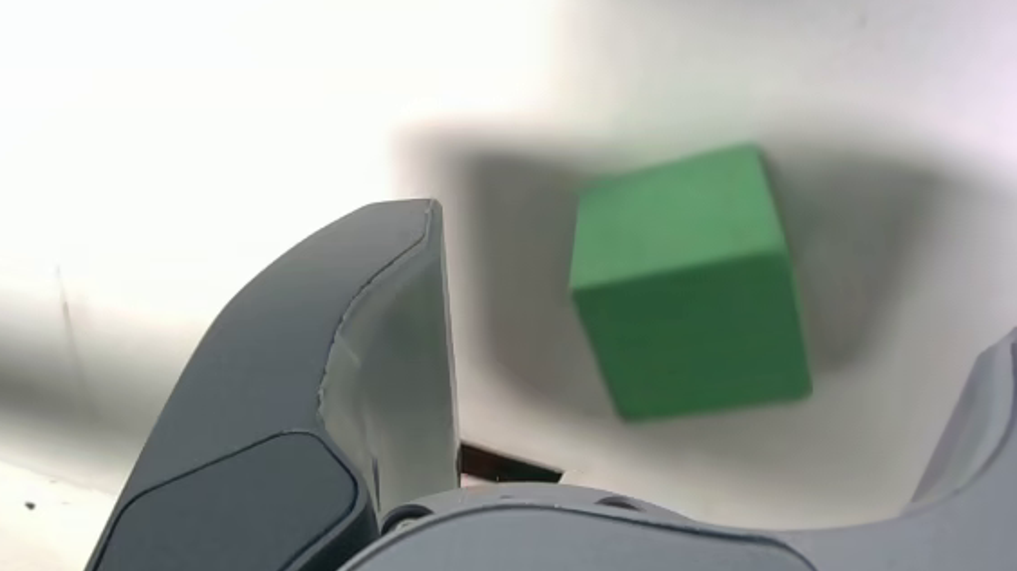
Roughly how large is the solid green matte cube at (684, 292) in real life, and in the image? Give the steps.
True span ≈ 5.4 cm
Edges: (655, 167), (711, 408)
Apparent span = √((711 - 655)² + (408 - 167)²) = 247 px
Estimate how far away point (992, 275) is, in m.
0.16
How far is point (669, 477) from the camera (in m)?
0.23
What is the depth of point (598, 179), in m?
0.17
